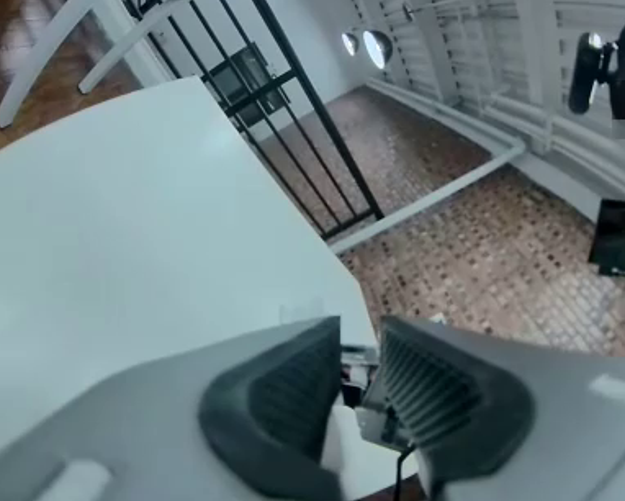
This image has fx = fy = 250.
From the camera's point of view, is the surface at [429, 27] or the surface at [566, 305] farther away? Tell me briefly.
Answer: That would be the surface at [429, 27].
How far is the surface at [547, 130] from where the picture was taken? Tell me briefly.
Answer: That's 4.0 feet.
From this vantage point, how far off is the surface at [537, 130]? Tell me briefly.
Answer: The depth is 4.4 feet.
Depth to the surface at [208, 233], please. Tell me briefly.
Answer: Looks like 1.0 feet.
